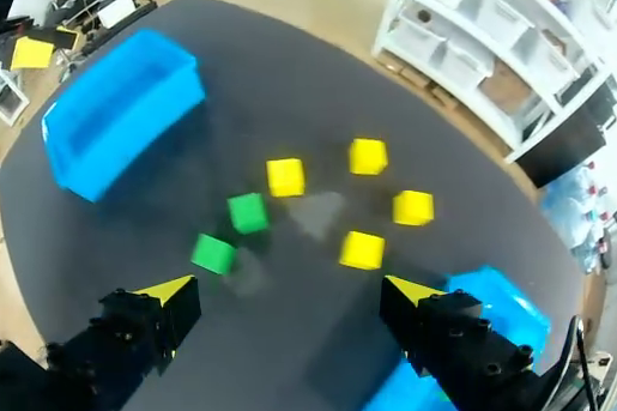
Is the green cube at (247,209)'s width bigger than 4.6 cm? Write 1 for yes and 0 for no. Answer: 0
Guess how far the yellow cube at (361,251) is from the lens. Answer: The yellow cube at (361,251) sits about 22.8 cm away.
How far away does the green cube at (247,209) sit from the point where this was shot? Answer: About 23.9 cm.
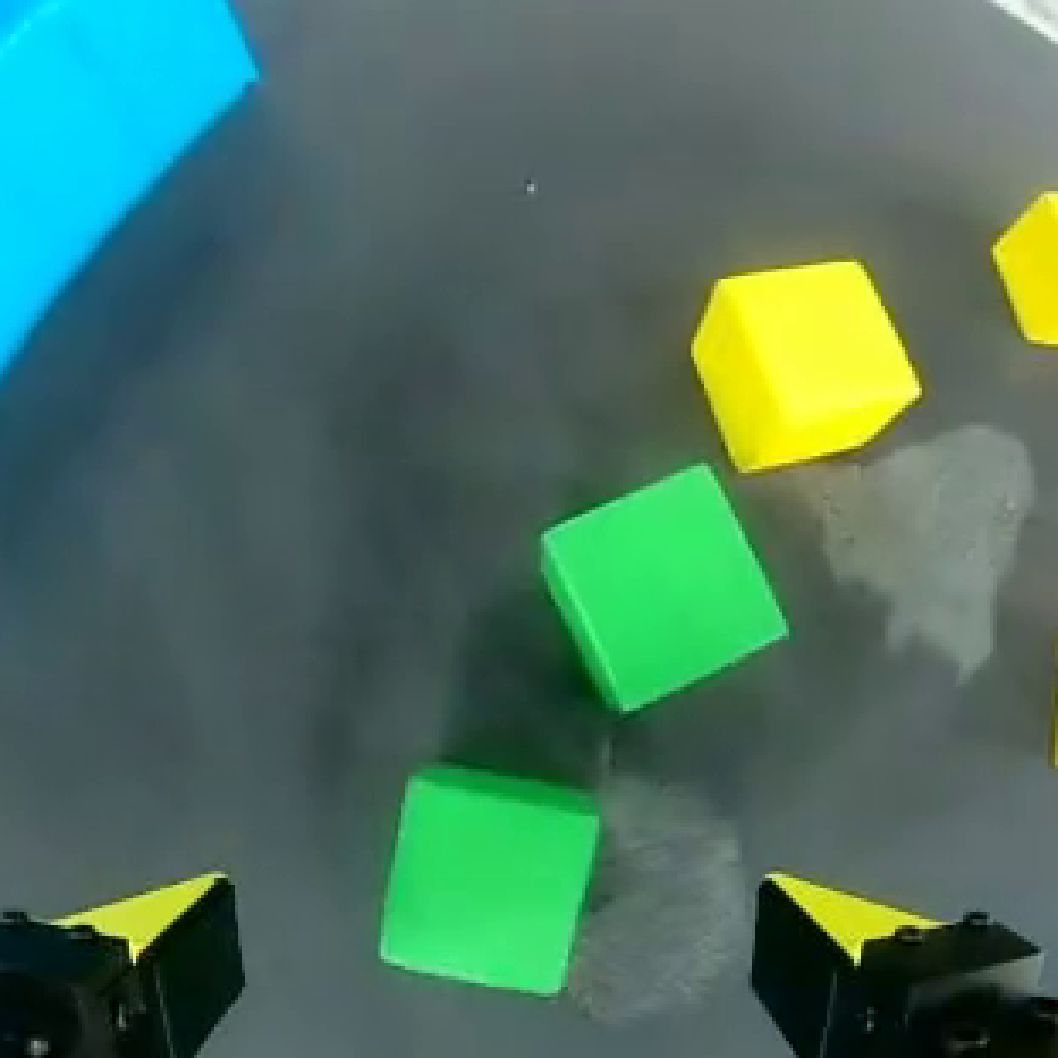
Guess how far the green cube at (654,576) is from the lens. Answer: The green cube at (654,576) sits about 10.4 cm away.
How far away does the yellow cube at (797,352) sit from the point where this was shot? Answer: About 10.6 cm.
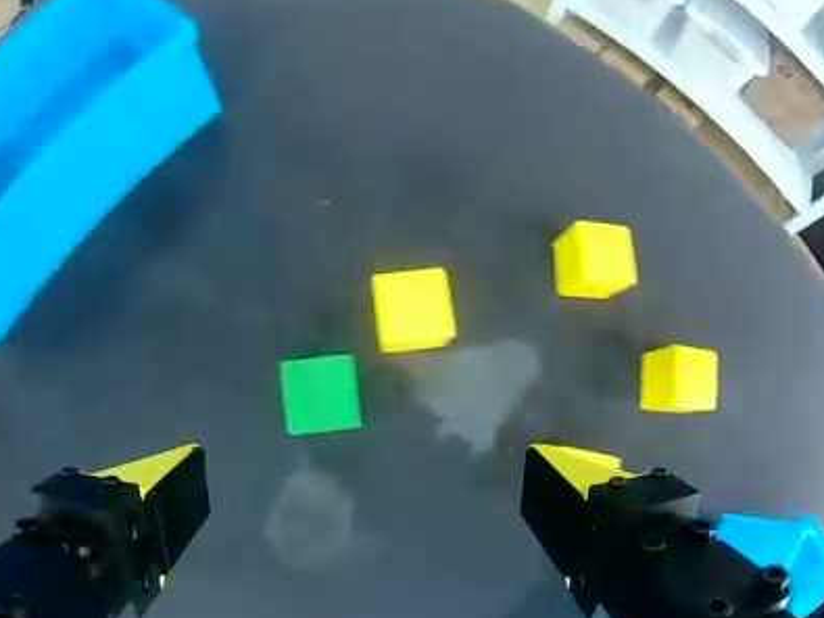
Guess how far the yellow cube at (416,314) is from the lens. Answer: The yellow cube at (416,314) sits about 17.9 cm away.
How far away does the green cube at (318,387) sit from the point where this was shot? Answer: About 17.0 cm.
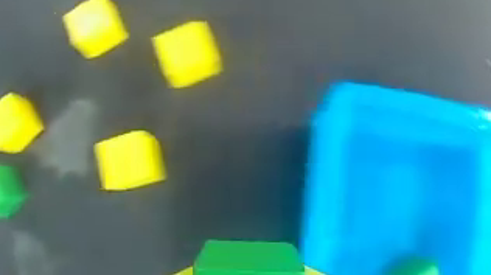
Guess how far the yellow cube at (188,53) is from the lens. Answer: The yellow cube at (188,53) sits about 19.4 cm away.
